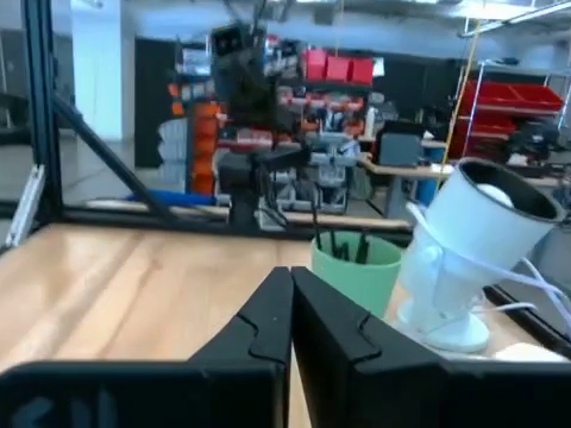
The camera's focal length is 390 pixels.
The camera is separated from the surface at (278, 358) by six centimetres.
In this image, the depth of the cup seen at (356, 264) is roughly thirty-four centimetres.
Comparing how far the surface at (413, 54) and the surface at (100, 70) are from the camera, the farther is the surface at (413, 54).
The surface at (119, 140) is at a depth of four hundred four centimetres.
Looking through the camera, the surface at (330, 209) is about two hundred twenty-seven centimetres away.
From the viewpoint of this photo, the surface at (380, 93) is four hundred seventy-three centimetres away.
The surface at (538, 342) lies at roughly forty-nine centimetres from the camera.
